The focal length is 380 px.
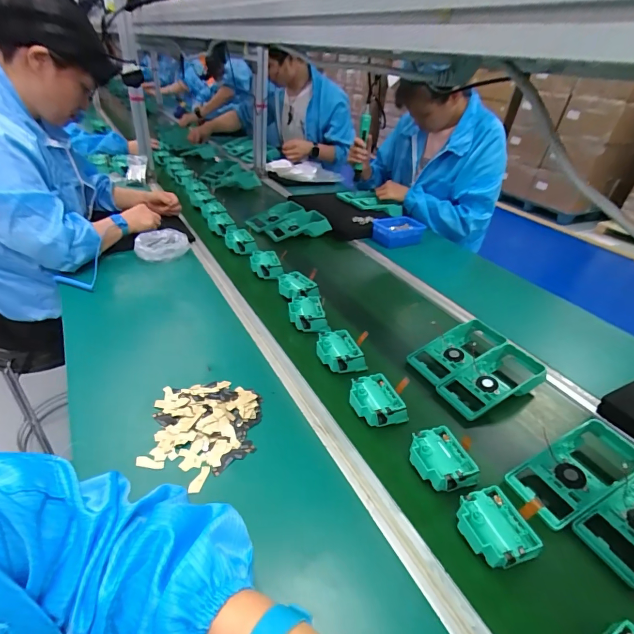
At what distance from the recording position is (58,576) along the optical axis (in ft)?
0.848

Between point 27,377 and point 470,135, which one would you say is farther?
point 470,135

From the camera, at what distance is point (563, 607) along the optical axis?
371 millimetres

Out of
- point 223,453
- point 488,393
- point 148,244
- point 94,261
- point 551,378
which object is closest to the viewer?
point 223,453

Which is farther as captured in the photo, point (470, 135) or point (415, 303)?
point (470, 135)

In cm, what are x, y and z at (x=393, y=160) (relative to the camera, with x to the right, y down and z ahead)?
(28.5, -58.3, 149.0)

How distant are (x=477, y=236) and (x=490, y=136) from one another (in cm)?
31.9

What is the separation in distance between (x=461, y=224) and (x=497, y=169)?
0.189m

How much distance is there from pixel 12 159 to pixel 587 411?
1.126 metres

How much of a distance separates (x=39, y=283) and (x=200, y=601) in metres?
0.871

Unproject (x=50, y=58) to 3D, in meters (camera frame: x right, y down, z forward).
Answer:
(-0.531, -0.507, 0.773)

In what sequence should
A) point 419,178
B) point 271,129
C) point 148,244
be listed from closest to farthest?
point 148,244, point 419,178, point 271,129

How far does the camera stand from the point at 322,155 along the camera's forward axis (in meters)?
1.886

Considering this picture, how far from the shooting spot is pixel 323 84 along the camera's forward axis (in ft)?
5.742

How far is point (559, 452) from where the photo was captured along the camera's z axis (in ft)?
1.683

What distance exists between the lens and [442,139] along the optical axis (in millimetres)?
1358

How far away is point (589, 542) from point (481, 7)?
1.762ft

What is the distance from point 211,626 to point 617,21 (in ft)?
1.378

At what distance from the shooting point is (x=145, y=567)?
261mm

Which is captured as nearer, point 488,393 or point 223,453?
point 223,453

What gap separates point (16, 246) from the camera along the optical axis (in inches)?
29.20

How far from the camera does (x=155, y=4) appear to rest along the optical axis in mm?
969

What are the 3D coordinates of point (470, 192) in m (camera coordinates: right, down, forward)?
(0.499, -0.397, 1.284)
